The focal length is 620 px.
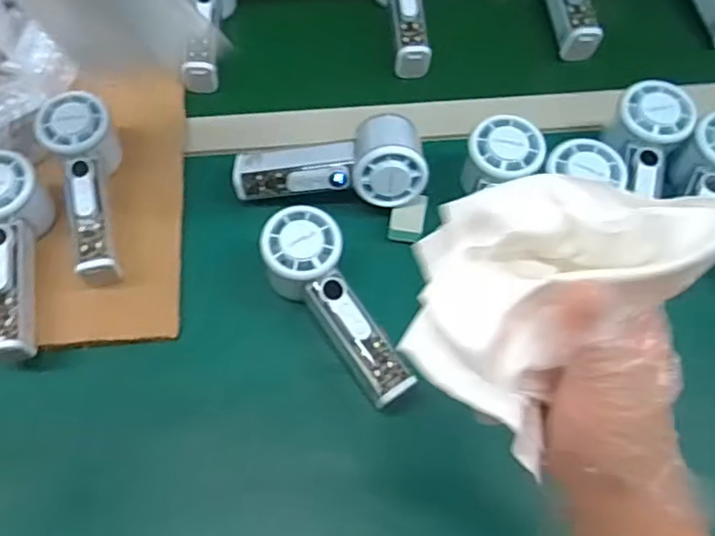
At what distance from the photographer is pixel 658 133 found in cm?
49.6

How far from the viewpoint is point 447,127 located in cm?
69.4

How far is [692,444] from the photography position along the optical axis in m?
0.54

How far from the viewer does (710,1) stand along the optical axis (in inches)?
23.99

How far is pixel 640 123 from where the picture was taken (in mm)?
499

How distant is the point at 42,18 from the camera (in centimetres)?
64.7
